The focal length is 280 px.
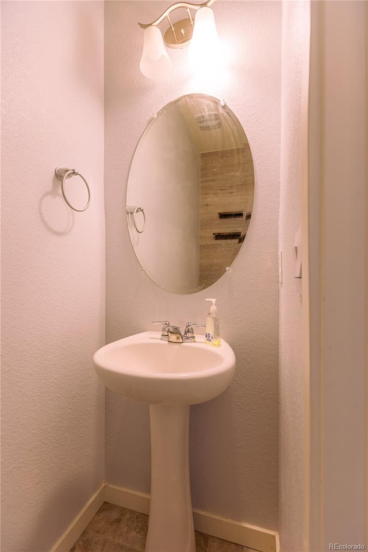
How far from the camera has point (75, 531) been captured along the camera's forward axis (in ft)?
3.63

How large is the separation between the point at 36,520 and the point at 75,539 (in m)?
0.28

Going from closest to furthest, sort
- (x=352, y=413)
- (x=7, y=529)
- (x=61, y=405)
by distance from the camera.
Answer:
(x=352, y=413)
(x=7, y=529)
(x=61, y=405)

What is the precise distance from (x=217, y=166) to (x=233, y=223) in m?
0.26

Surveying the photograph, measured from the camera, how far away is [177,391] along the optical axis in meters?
0.79

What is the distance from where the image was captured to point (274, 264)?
110cm

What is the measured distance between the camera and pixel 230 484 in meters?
1.15

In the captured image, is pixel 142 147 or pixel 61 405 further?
pixel 142 147

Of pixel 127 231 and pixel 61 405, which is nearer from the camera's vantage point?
pixel 61 405

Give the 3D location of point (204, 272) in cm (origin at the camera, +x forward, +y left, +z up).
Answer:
(120, -9, 1)

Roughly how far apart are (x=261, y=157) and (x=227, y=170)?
0.14 metres

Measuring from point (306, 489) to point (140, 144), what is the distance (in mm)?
1333

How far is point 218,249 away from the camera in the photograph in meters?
1.19

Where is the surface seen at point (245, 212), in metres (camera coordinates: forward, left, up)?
(1.15, -0.26, 0.26)

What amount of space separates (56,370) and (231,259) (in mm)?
813

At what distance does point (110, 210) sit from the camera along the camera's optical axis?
1348 mm

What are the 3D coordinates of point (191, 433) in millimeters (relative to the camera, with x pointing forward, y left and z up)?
(1203, -34, -680)

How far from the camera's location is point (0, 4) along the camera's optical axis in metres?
0.82

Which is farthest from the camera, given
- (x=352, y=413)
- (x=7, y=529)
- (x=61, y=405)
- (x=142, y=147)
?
(x=142, y=147)

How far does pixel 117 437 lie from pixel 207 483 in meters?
0.45

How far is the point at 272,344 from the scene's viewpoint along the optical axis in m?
1.10

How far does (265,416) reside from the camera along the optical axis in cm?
111
